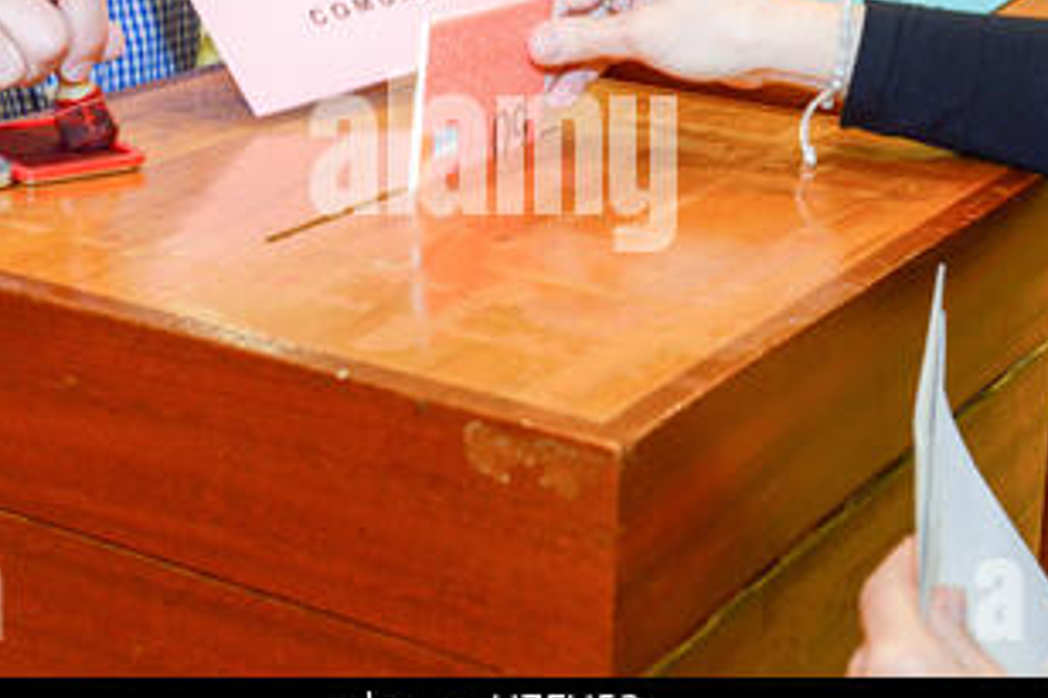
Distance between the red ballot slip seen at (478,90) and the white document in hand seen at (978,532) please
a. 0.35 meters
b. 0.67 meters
a
